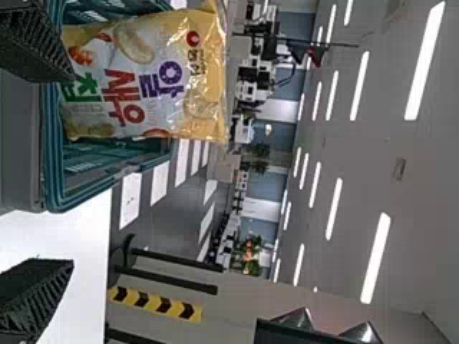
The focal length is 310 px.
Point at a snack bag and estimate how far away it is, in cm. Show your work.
Pixel: (145, 92)
Opposite edges: (140, 18), (144, 137)
Size in the image = √((144 - 140)² + (137 - 18)²) = 119 px
Real size ≈ 14.9 cm
Distance from the camera = focal length · real size / size in the image = 310 · 14.9 / 119 = 38.8 cm
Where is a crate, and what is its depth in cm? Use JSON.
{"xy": [49, 178], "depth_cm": 20.6}
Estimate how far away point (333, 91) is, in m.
7.759
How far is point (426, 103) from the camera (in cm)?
327.3
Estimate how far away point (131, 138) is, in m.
0.496
